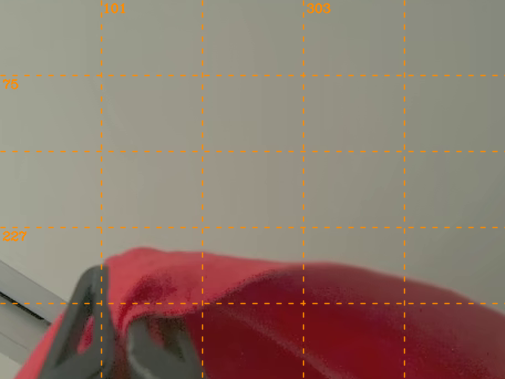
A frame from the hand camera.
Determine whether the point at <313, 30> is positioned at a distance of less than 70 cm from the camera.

Yes.

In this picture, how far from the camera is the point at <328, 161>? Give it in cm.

33.4 cm.

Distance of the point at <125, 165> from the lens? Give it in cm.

33.3 cm.

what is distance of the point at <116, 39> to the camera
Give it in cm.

30.4 cm.

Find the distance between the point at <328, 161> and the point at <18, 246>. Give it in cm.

21.0 cm.

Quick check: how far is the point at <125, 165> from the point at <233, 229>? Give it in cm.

7.9 cm.

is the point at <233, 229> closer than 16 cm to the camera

No.

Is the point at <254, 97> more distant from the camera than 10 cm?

Yes.

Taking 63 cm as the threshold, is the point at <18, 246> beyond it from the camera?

No.

